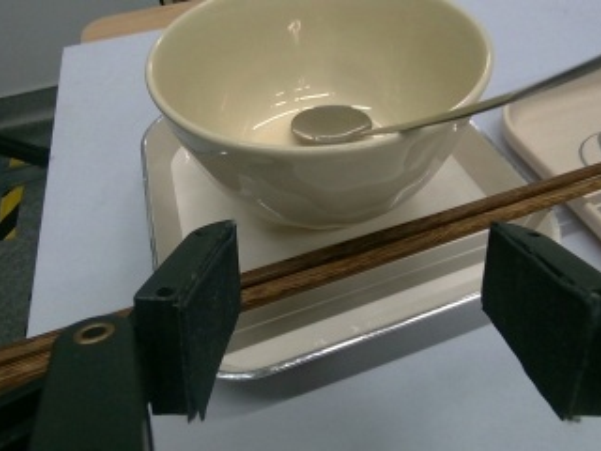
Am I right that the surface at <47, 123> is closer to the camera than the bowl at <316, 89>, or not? no
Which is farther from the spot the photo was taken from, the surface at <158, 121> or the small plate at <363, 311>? The surface at <158, 121> is deeper.
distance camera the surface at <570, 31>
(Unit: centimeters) 26.7 centimeters, roughly.
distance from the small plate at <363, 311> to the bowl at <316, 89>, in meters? Roughly 0.116 meters.
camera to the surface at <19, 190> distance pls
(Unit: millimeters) The camera is 1125 millimeters from the surface at <19, 190>.
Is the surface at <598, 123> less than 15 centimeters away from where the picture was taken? no
